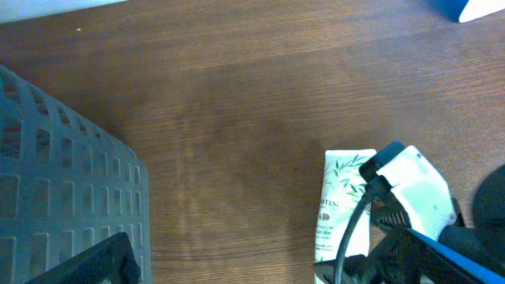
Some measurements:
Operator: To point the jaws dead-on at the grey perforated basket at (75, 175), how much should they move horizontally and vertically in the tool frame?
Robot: left by 15.5 cm, down by 4.1 cm
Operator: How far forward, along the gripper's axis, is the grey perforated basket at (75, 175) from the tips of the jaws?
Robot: 11.5 cm
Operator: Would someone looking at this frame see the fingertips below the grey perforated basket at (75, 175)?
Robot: yes
